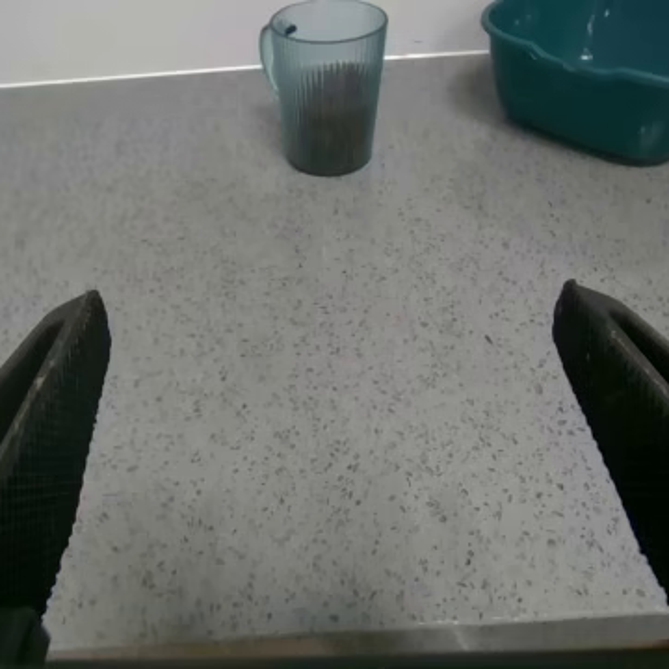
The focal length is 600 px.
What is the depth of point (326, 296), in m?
0.385
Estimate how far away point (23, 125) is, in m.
0.579
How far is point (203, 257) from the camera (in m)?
0.420
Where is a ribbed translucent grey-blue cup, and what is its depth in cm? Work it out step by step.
Pixel: (326, 127)
Edges: (270, 79), (377, 93)
Apparent size = √((377 − 270)² + (93 − 79)²) = 108 px
Actual size ≈ 8.0 cm
Depth = focal length × actual size ÷ apparent size = 600 × 8.0 ÷ 108 = 44.4 cm
